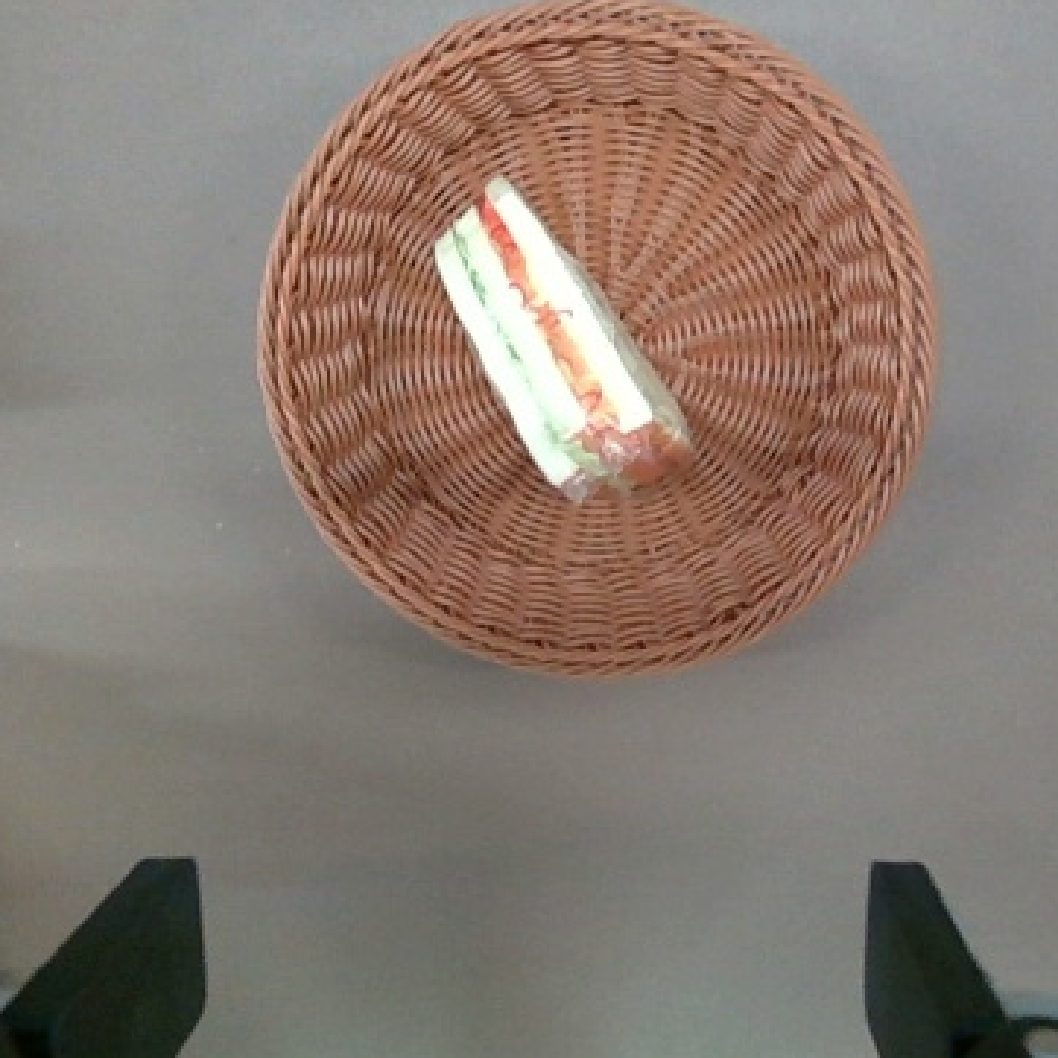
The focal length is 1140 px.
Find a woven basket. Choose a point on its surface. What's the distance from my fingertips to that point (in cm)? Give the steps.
Where the fingertips would meet: at (543, 878), depth ≈ 16.3 cm
Woven basket: at (726, 200), depth ≈ 51.1 cm
Ahead = object depth - fingertip depth = 51.1 - 16.3 = 34.8 cm
Right of the fingertips ≈ 5.7 cm
Down from the fingertips ≈ -19.4 cm
Total distance = sqrt(ahead^2 + right^2 + down^2) = sqrt(34.8^2 + 5.7^2 + (-19.4)^2) = 40.2 cm
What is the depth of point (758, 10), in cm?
50.4
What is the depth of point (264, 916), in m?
0.623
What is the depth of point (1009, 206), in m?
0.526
